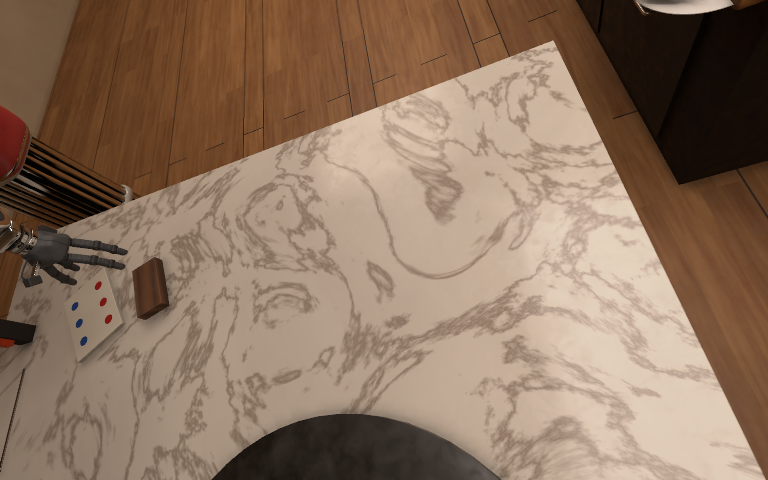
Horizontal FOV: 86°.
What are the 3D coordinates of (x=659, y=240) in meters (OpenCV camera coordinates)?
(1.051, 0.002, 1.569)

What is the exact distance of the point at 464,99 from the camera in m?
1.002

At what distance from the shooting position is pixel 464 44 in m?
2.290

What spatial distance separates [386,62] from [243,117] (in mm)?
1010

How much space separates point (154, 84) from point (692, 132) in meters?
3.521

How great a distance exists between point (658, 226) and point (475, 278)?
3.848 feet

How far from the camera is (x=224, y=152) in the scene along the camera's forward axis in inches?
104.05

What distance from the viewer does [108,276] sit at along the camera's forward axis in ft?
3.907

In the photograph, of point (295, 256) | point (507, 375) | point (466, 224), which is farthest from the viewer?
point (295, 256)

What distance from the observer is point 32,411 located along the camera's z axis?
1.099 metres

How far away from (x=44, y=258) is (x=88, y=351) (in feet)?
1.204

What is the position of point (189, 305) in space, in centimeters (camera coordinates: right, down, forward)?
(-49.8, 16.8, 105.2)

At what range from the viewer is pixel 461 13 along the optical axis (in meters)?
2.390

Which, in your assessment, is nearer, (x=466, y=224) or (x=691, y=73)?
(x=466, y=224)

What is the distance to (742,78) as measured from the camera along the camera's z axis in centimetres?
111.9

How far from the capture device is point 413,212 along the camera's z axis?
0.929m

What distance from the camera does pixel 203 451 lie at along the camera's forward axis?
0.882m

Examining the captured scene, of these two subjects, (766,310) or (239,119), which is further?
(239,119)

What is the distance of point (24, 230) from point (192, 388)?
47.3 cm

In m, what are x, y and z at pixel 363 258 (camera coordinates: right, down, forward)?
(-0.046, 0.042, 0.928)

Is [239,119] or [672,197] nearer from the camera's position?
[672,197]

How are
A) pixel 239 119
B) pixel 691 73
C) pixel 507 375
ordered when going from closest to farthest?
pixel 507 375 → pixel 691 73 → pixel 239 119

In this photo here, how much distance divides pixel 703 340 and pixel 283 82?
2.586 metres
